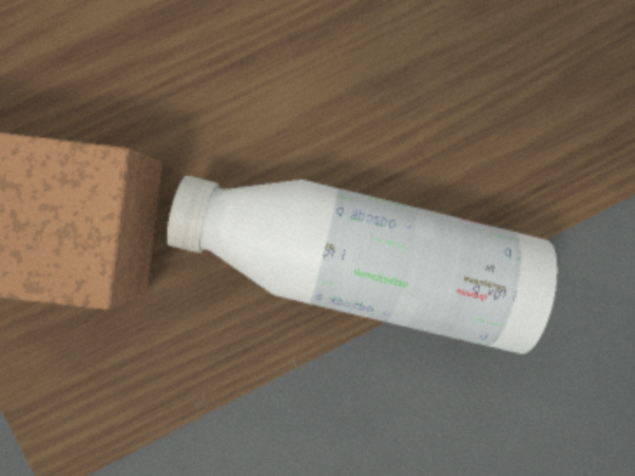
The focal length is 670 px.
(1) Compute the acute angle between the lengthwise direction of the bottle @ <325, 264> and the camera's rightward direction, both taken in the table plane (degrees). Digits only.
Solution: 14
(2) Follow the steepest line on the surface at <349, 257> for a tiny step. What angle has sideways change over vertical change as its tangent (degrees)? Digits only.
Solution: 87
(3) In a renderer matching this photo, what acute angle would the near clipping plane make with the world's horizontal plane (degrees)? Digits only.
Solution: 1
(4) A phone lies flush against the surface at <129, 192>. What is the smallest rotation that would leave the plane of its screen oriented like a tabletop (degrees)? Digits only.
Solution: 88
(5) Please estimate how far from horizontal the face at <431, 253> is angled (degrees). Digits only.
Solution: 18
